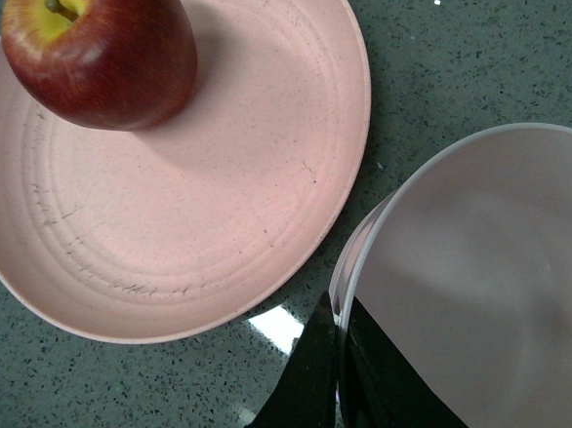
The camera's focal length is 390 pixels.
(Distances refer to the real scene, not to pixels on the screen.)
[INFO] direct distance the spot at <360, 378>–the spot at <239, 8>: 21.3 cm
[INFO] camera depth of the spot at <543, 122>: 17.7 cm
[INFO] straight-line distance the spot at <528, 5> to the spot at <543, 122>: 6.1 cm
